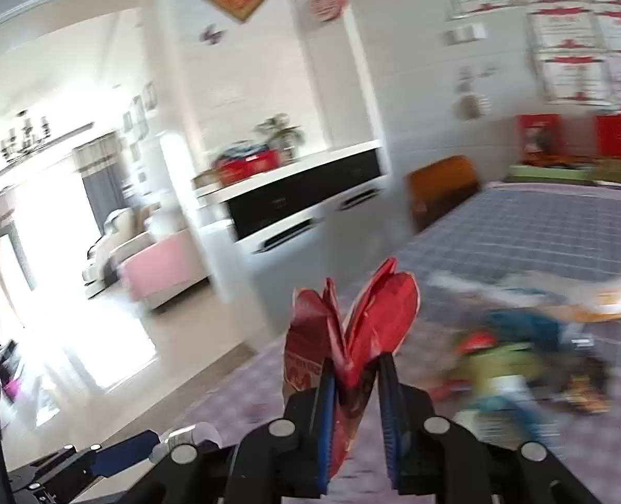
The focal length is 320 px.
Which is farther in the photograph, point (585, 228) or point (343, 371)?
point (585, 228)

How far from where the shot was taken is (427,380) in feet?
0.86

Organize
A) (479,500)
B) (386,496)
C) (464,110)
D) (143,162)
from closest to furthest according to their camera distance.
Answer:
(479,500)
(386,496)
(464,110)
(143,162)

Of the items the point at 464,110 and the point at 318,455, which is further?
the point at 464,110

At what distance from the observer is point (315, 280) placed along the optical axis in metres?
1.34

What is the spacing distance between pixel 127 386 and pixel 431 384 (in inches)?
82.09

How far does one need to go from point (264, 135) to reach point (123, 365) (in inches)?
72.62

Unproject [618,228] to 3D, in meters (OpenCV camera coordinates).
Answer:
(0.556, -0.064, 0.383)

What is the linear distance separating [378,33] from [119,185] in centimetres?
537.3

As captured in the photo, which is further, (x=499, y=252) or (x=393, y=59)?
(x=393, y=59)

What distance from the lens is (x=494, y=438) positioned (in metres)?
0.17

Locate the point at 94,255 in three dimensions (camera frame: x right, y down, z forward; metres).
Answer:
(-3.428, -0.051, 4.216)

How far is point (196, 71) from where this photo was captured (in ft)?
4.05

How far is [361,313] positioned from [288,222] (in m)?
1.13

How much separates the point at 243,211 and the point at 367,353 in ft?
3.44

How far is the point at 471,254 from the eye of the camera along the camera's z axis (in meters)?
0.46

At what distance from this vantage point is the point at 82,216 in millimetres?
4630

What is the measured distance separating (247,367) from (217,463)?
305mm

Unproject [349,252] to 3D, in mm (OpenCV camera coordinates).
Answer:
(177, 0, 1459)

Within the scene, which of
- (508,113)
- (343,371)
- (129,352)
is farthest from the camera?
(129,352)

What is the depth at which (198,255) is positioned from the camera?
2.79m

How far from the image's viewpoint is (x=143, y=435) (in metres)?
0.17

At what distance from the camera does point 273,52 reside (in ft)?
4.81
